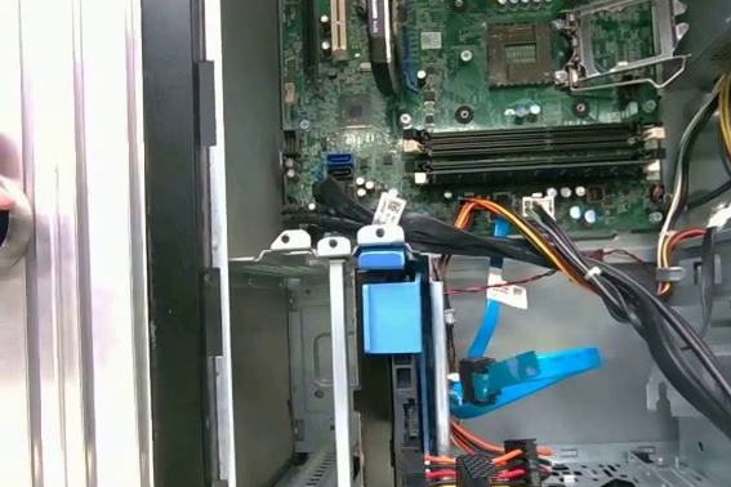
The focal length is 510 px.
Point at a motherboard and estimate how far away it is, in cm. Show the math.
Pixel: (428, 94)
Opposite edges: (282, 101), (658, 101)
Span in pixels = 658 - 282 = 376 px
True span: about 24.2 cm
Depth = focal length * true span / span in pixels = 510 * 24.2 / 376 = 32.8 cm
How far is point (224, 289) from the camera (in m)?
0.184
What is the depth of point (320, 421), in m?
0.344
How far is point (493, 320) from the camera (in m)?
0.276
